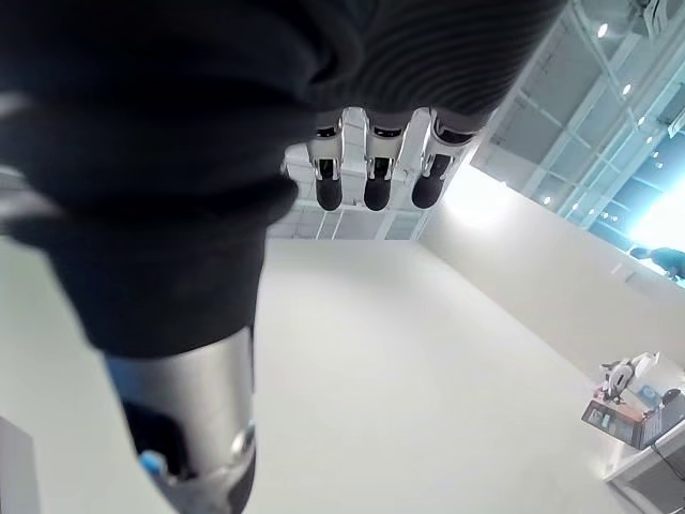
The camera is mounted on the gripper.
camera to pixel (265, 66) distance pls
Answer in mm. 51mm
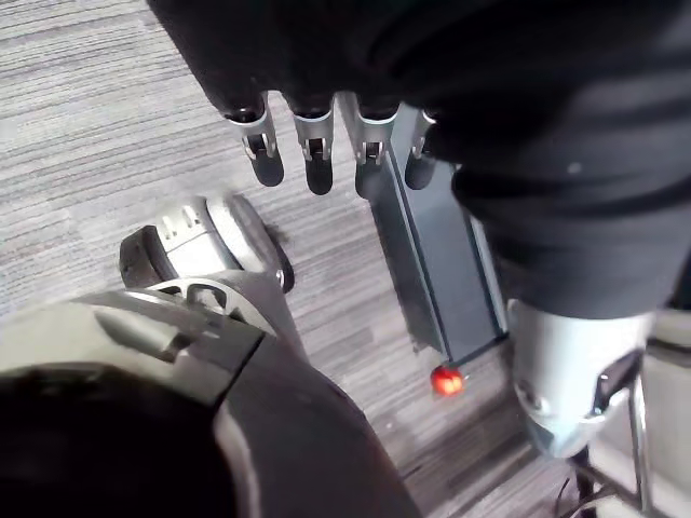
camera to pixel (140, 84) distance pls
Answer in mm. 490mm
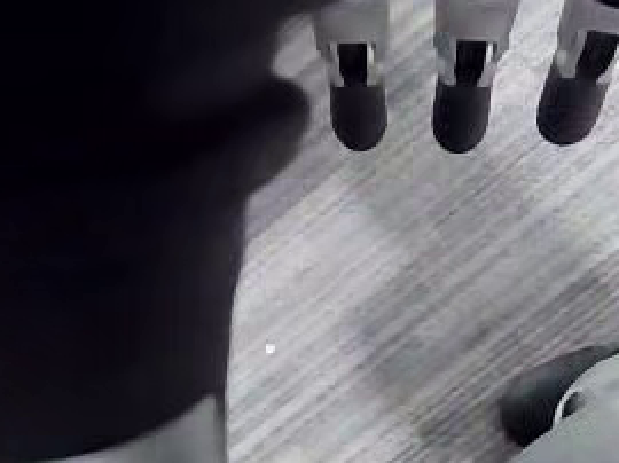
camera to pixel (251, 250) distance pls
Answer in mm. 662mm
